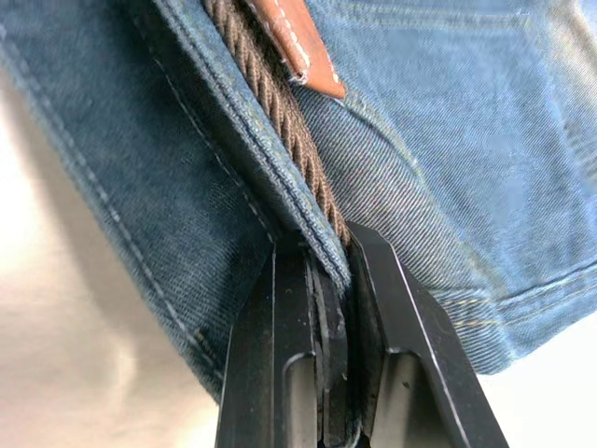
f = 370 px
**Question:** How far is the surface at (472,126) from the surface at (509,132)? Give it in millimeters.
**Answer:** 21 millimetres.

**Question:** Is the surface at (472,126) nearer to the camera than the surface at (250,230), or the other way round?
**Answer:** The surface at (250,230).

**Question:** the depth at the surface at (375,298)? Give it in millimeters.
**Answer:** 63 millimetres.

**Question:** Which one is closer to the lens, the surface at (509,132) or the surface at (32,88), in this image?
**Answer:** The surface at (32,88).

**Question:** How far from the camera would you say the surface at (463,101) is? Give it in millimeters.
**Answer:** 136 millimetres.

